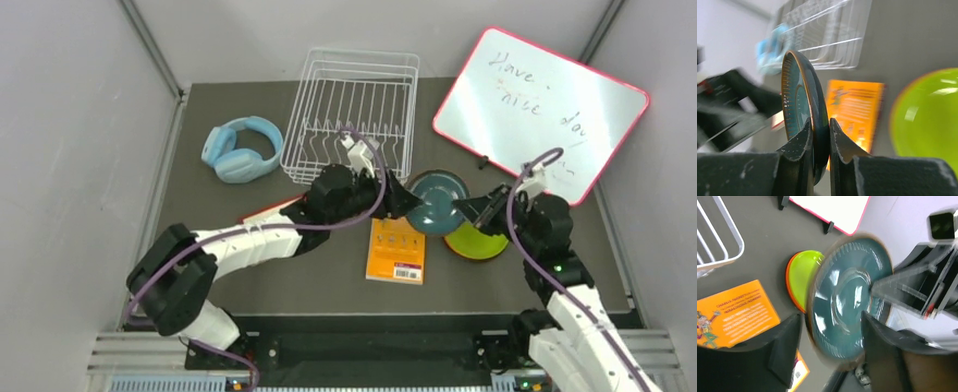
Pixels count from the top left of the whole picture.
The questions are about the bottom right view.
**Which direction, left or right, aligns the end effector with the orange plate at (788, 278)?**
Left

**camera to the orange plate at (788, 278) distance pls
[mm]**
304 millimetres

